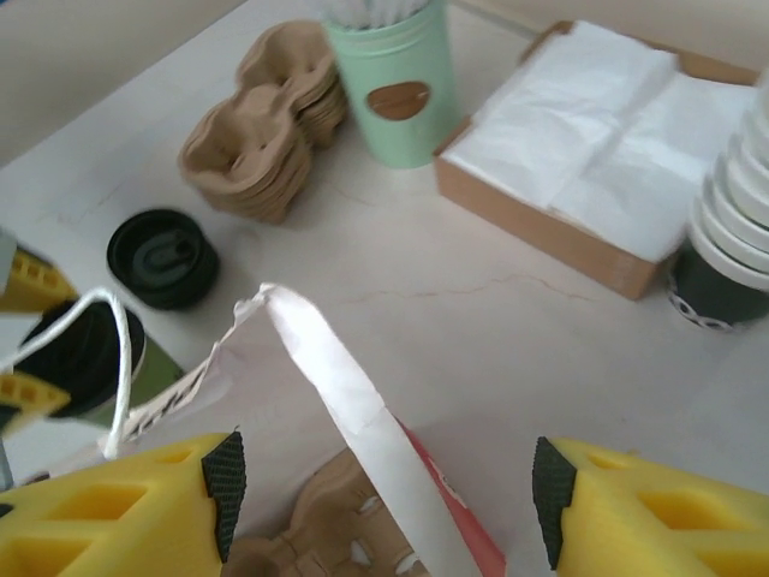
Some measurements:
For an arm entering from the left edge of the camera's view, which of the black lid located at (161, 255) or the mint-green cup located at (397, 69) is first in line?
the black lid
Rejecting the object shown higher in the frame, which of the mint-green cup or the black lid would be chosen?
the black lid
In a swap of the black lid and the mint-green cup, is the mint-green cup's trip across the image toward the left or right?
left
If you stood beside the camera facing the same way as the lens, which side is the bag located at (212, 405) on, right or left?
left
Which side of centre, right or left, is the only one the part of the cardboard box located at (626, 273) is present in?
right
